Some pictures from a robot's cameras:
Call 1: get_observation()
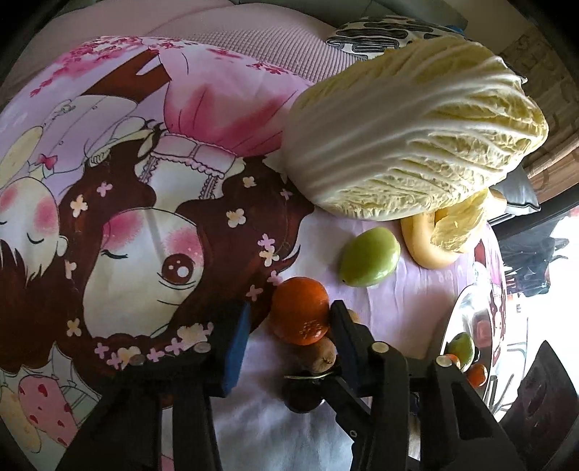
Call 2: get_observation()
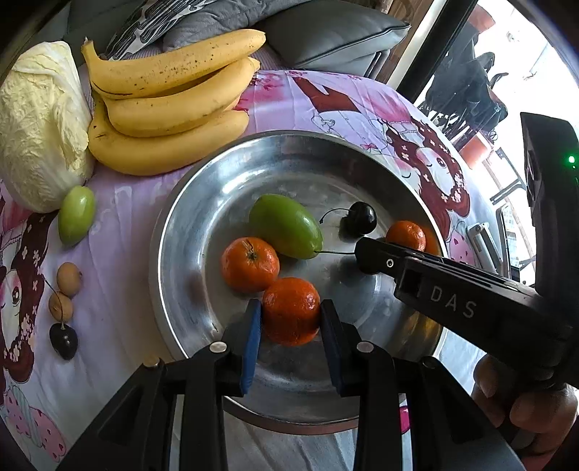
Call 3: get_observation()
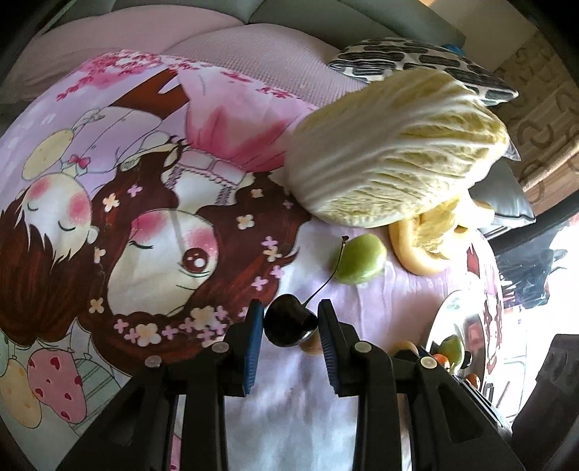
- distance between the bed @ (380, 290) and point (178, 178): 210 millimetres.
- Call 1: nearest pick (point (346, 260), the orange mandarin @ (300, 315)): The orange mandarin @ (300, 315).
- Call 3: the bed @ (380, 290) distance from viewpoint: 206 millimetres.
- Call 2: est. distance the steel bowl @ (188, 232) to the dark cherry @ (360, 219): 135 millimetres.
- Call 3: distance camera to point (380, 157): 113 millimetres.
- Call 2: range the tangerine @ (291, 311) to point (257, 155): 131 millimetres.
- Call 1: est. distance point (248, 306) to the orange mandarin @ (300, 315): 28 millimetres.
